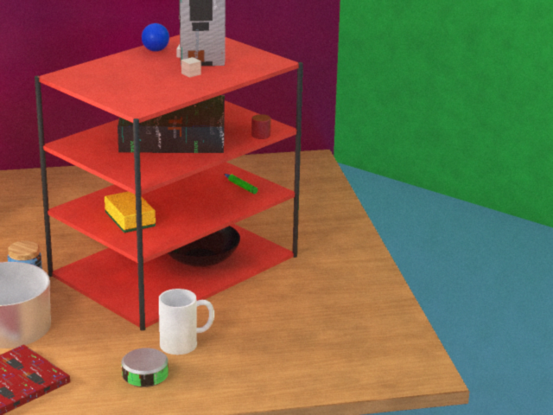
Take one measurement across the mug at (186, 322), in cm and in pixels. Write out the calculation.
Physical span: about 11.9 cm
Edge pixels: (186, 290), (186, 353)
Span in the image = 353 - 290 = 63 px
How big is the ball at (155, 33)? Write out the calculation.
Physical span: about 5.6 cm
Edge pixels: (155, 23), (155, 51)
Span in the image = 51 - 23 = 28 px
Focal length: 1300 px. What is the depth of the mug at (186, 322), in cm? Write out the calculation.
Depth = focal length * physical span / span in the image = 1300 * 11.9 / 63 = 245.6 cm
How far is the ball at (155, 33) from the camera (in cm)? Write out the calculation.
Depth = focal length * physical span / span in the image = 1300 * 5.6 / 28 = 260.0 cm
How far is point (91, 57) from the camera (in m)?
3.09
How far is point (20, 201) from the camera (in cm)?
302.2
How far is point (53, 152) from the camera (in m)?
2.56
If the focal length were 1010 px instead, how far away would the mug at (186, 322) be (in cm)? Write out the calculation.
Depth = focal length * physical span / span in the image = 1010 * 11.9 / 63 = 190.8 cm
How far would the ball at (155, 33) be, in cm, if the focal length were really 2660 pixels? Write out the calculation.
Depth = focal length * physical span / span in the image = 2660 * 5.6 / 28 = 532.0 cm
